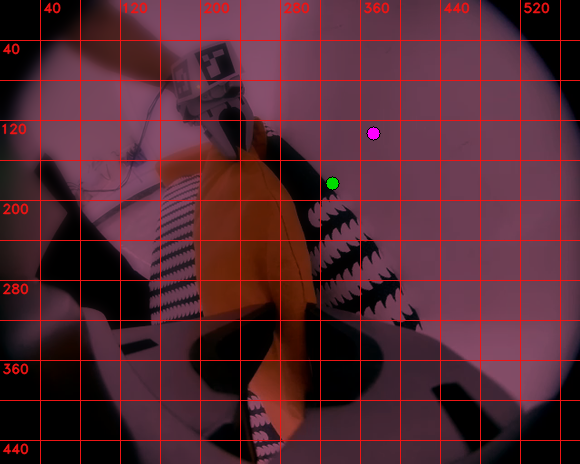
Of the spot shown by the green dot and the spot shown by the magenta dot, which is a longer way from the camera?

The spot shown by the green dot.

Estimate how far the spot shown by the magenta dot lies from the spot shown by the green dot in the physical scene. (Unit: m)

~0.138 m.

